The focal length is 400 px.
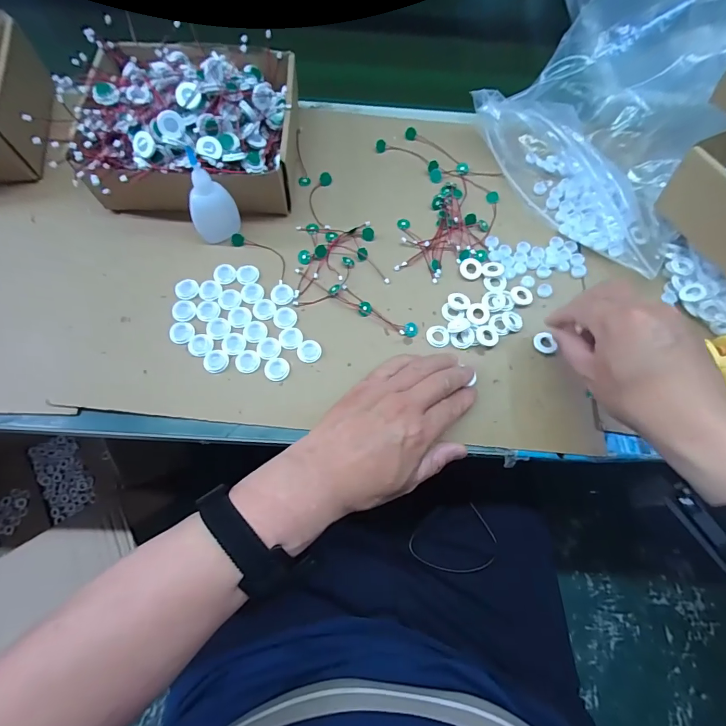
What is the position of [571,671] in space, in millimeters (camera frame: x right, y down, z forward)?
(230, 341, 443)

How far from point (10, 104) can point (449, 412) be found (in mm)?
553

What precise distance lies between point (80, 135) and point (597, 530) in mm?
1234

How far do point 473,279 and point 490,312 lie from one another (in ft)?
0.139

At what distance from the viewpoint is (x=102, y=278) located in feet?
1.353

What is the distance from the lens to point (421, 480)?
1.108 ft

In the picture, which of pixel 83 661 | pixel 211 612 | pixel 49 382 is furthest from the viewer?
pixel 49 382

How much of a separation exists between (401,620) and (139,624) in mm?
273

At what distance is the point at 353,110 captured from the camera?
1.716ft

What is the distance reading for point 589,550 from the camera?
39.14 inches

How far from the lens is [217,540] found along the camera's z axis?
0.262 m

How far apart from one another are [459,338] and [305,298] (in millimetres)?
161

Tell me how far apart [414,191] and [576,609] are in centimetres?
102.3

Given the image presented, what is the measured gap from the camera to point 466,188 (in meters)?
0.479

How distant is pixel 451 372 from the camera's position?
1.133 feet

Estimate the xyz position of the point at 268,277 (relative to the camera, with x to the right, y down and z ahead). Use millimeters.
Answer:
(-99, -90, 419)

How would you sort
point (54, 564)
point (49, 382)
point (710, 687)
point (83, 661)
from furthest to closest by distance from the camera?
1. point (710, 687)
2. point (54, 564)
3. point (49, 382)
4. point (83, 661)

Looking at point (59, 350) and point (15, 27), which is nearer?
point (59, 350)

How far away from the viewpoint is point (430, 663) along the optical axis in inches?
14.18

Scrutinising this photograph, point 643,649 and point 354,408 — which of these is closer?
point 354,408

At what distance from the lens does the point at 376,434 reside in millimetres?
309

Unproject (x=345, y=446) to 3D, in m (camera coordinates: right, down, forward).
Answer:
(-0.014, 0.065, 0.310)

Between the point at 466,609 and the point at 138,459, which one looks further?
the point at 138,459
